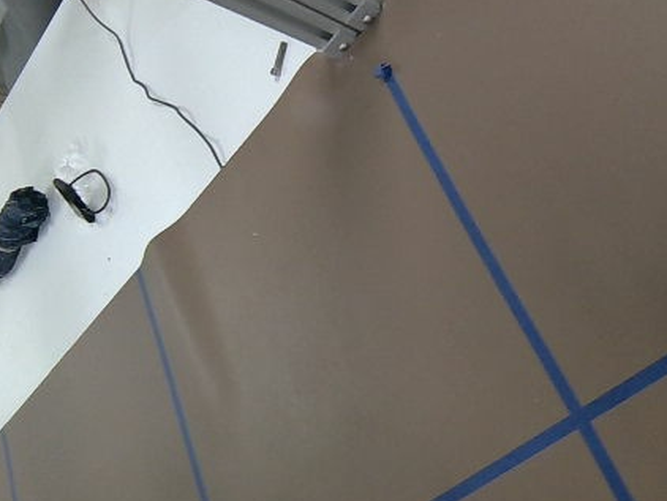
nearer of the surface at (255,278) and the surface at (109,277)	The surface at (255,278)
